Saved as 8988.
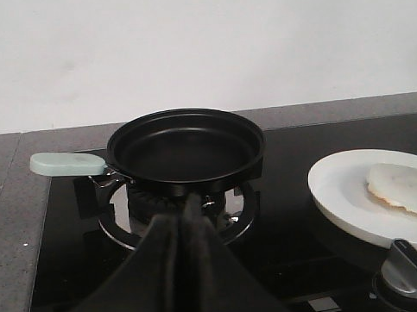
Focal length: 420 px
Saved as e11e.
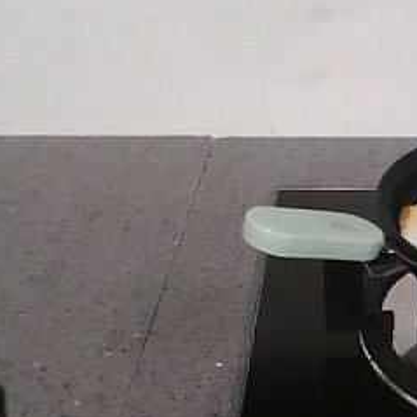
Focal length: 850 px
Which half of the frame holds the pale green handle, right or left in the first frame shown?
left
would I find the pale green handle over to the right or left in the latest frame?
right
